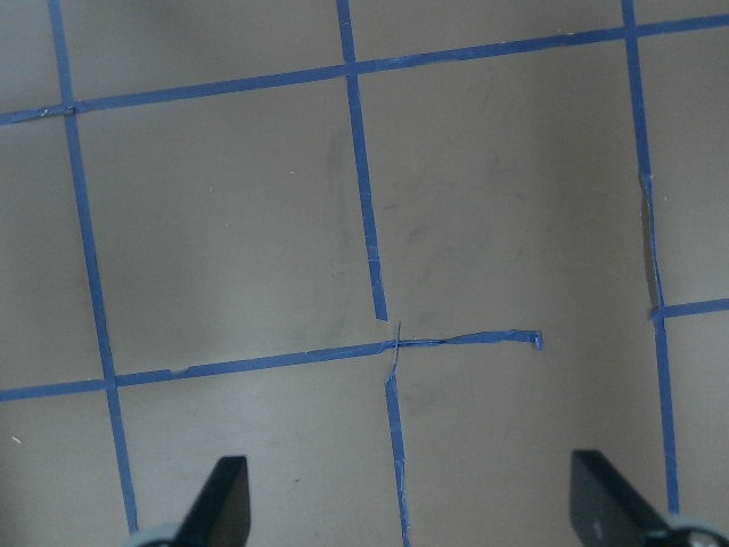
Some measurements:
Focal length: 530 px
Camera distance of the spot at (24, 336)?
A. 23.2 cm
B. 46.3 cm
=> B
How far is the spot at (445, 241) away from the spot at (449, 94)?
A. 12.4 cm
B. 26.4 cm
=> A
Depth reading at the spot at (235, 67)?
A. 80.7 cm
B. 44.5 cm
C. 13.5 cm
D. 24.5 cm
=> B
